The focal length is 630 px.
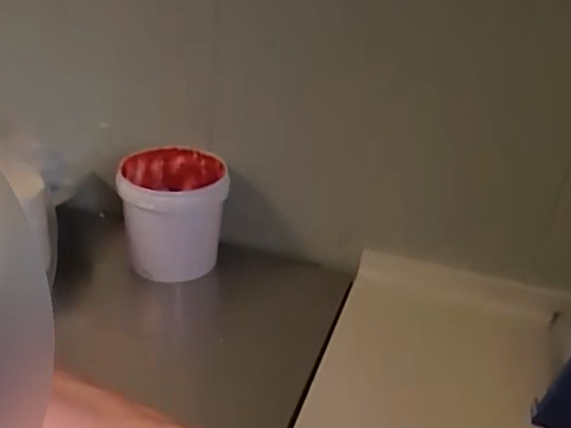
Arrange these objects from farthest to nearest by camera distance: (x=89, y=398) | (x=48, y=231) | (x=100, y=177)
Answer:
(x=100, y=177) > (x=48, y=231) > (x=89, y=398)

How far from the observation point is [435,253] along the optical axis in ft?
4.67

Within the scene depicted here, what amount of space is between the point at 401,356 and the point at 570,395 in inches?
18.16

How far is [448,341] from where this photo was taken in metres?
1.25

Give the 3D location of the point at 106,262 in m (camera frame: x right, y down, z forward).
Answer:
(-0.379, 0.101, 1.292)

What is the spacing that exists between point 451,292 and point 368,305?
0.499ft

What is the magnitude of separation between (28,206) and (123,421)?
2.700 ft

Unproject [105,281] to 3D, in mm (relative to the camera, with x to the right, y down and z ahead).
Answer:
(-384, 143, 1299)

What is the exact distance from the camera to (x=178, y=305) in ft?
4.14

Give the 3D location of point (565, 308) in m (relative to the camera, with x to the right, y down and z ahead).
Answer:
(0.463, 0.167, 1.155)

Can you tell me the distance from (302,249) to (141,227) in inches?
12.77

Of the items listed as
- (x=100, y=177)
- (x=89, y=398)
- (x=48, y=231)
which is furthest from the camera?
(x=100, y=177)

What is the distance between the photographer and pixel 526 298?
1184 mm

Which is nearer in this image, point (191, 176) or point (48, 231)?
point (48, 231)

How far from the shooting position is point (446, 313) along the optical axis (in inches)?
48.83

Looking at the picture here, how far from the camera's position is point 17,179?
1026mm

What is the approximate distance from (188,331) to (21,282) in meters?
0.34

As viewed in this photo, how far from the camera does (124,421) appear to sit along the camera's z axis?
295 mm

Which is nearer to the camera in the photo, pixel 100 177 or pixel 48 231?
pixel 48 231

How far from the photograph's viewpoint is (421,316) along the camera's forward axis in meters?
1.26

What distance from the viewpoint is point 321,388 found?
1.33 metres

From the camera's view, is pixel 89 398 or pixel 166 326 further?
pixel 166 326

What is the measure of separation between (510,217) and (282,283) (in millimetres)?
467
